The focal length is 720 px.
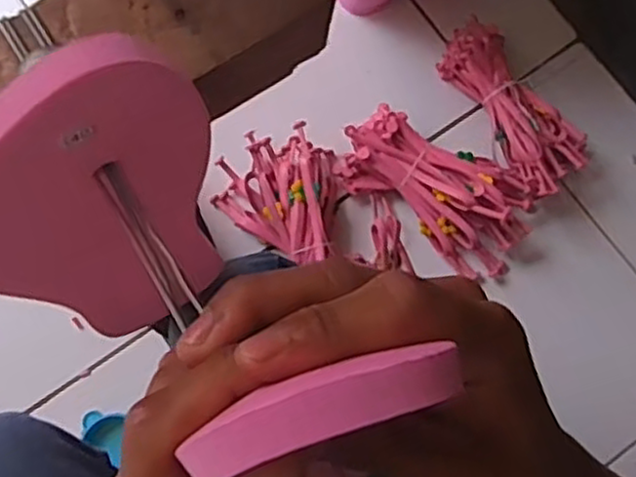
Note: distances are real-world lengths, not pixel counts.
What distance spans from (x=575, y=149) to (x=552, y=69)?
0.429ft

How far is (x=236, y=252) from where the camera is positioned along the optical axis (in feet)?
2.653

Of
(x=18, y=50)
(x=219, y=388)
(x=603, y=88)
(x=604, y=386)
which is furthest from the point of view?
(x=603, y=88)

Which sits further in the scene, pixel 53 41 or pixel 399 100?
pixel 399 100

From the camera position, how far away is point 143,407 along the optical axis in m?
0.177

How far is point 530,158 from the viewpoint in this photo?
76.5 centimetres

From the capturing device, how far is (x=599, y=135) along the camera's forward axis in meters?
0.846

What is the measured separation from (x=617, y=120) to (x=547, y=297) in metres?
0.232

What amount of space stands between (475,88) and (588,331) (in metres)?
0.297

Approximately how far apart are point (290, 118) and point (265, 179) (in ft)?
0.329

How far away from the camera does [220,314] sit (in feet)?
0.641

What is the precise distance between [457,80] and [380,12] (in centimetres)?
12.7

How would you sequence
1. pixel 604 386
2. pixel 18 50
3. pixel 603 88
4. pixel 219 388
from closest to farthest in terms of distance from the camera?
pixel 219 388
pixel 18 50
pixel 604 386
pixel 603 88

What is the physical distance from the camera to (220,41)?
0.244 m

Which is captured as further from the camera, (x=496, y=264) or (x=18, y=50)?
(x=496, y=264)

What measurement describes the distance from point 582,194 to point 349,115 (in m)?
0.280

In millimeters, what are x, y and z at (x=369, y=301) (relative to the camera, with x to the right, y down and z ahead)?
(13, 16, 184)

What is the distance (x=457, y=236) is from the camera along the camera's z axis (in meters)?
0.783

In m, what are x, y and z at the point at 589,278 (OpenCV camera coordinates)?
(0.302, 0.044, 0.801)

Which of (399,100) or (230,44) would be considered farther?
(399,100)

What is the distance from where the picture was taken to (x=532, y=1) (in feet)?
2.841

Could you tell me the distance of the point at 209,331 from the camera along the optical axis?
7.62 inches

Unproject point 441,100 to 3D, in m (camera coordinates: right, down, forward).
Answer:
(0.146, -0.162, 0.846)
